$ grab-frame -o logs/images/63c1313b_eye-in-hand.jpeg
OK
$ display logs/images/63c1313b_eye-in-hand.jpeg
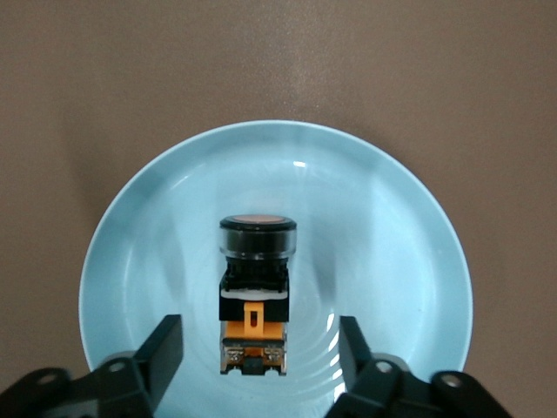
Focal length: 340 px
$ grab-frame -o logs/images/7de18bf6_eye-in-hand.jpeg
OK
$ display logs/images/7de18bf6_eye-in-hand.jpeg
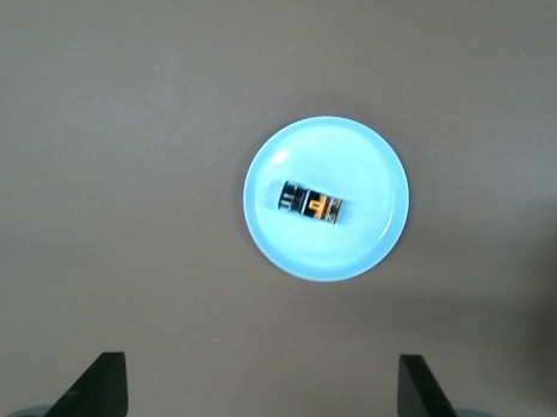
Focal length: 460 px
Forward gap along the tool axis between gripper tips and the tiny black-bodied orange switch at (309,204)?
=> 0.340 m
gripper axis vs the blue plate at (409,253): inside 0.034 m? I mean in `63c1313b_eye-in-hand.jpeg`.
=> No
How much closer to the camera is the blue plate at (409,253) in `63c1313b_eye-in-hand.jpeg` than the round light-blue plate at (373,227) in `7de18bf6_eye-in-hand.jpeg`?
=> 0.365 m
